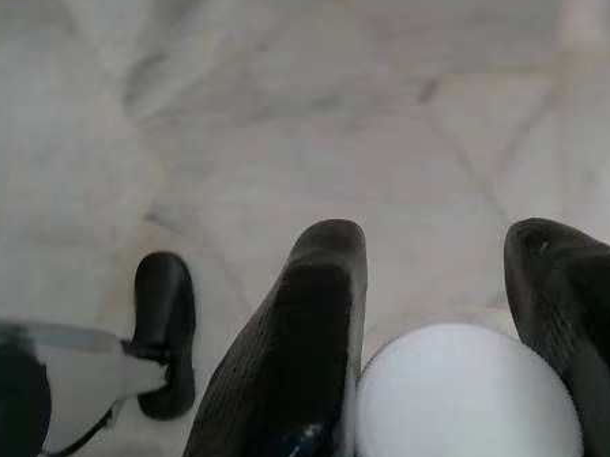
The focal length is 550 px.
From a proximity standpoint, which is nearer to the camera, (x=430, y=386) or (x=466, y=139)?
(x=430, y=386)

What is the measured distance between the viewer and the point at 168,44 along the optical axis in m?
0.722

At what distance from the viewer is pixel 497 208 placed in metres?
0.633

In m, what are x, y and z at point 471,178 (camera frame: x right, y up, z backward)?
(0.199, 0.059, -0.640)

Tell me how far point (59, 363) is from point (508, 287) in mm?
380

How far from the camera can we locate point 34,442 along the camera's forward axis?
352mm

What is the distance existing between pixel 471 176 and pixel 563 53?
21.1cm

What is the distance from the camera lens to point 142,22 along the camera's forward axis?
0.739 m

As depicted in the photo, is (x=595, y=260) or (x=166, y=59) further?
(x=166, y=59)

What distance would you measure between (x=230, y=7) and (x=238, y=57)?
7.2 cm

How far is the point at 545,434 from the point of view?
0.061m

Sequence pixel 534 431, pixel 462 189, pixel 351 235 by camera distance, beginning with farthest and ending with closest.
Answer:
pixel 462 189
pixel 351 235
pixel 534 431

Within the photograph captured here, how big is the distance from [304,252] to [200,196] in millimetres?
632

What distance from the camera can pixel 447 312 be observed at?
630 millimetres

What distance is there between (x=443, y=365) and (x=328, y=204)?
599 millimetres

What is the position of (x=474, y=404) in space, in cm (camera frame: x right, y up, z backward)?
(2.0, -2.1, -6.4)

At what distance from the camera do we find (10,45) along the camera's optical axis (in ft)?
2.682

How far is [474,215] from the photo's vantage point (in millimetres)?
635

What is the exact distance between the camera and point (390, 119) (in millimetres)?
663

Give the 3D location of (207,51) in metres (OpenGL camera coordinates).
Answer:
(-0.124, 0.229, -0.708)

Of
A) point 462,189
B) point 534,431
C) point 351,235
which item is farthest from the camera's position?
point 462,189

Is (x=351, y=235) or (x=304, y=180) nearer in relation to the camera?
(x=351, y=235)

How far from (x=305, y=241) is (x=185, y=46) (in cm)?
69.2
